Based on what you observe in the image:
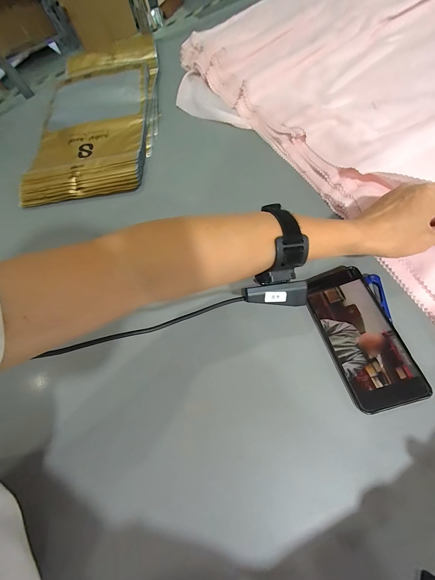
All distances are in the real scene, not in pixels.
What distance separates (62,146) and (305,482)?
2.326 ft

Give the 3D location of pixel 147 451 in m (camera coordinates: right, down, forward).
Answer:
(-0.083, 0.192, 0.276)

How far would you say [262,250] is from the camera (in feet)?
0.728

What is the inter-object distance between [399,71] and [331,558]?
2.389 ft

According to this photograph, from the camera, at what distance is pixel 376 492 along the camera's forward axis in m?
0.231

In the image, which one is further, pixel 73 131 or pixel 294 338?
pixel 73 131

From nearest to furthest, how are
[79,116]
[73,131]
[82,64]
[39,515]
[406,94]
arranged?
[39,515]
[406,94]
[73,131]
[79,116]
[82,64]

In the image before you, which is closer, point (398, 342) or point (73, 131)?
point (398, 342)

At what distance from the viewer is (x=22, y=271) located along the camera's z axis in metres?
0.161

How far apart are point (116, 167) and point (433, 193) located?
1.548 feet

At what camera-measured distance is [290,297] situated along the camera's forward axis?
0.847ft

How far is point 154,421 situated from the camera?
287 mm

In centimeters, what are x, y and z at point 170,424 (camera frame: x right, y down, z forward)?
(-5.9, 16.5, 28.6)

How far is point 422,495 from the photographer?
0.226 metres

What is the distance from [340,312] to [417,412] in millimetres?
128

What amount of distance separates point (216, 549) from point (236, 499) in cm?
4.6

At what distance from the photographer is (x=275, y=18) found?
1.711 feet

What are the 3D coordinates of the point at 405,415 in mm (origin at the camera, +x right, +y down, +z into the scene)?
(205, 137, 252)

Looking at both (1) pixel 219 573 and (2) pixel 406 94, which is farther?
(2) pixel 406 94

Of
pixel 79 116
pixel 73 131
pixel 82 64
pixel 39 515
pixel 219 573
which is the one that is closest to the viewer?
pixel 219 573

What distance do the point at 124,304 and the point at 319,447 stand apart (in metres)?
0.262

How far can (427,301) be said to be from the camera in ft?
0.949

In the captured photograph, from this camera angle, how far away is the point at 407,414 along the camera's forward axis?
0.827 feet
